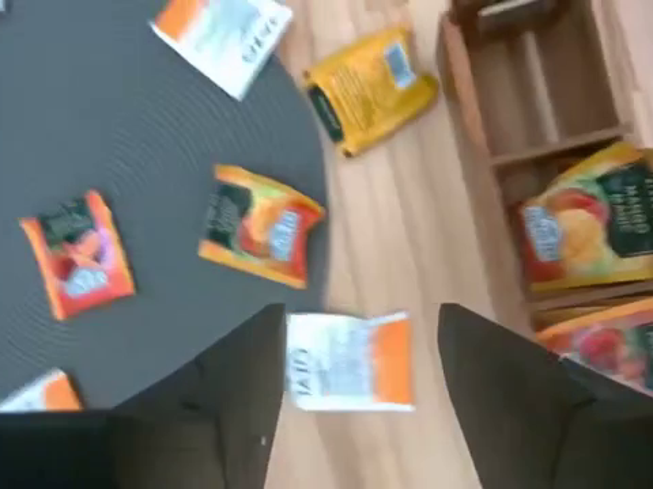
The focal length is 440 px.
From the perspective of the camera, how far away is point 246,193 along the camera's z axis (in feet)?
0.923

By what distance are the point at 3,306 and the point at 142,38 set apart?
8.79 inches

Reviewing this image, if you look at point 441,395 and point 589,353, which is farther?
point 441,395

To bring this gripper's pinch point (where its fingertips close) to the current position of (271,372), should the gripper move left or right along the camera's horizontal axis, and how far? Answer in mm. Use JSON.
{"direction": "left", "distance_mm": 21}

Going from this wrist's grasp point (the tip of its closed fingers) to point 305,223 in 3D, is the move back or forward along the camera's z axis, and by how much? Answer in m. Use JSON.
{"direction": "forward", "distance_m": 0.161}

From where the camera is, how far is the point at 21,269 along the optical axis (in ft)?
1.066

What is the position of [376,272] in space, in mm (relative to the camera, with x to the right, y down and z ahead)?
(32, 18, 282)

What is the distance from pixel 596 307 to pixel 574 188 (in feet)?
0.205

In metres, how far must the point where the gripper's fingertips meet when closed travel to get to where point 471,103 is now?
0.162

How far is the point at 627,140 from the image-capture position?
0.213 m

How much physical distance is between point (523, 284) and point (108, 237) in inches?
10.58

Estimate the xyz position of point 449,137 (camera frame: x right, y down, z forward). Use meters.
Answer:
(0.077, -0.066, 0.275)

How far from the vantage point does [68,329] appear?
0.317 meters

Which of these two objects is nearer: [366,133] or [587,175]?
[587,175]

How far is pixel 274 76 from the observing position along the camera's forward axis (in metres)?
0.293

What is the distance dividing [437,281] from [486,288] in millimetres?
29

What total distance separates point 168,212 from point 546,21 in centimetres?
26.2

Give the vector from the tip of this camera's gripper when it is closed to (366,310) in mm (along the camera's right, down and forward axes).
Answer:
(15, 23, 174)

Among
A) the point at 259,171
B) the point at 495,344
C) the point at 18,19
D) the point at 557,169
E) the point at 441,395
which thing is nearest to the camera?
the point at 495,344

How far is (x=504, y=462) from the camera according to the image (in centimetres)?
7.7

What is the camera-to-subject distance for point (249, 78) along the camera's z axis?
292 millimetres

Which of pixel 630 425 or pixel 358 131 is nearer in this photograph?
pixel 630 425

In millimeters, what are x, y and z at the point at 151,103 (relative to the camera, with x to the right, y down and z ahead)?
(-122, -99, 308)

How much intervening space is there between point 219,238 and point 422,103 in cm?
15.5

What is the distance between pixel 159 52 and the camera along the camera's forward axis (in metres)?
0.307

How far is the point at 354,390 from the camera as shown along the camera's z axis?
0.280 meters

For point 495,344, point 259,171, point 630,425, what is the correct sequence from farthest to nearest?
point 259,171 > point 495,344 > point 630,425
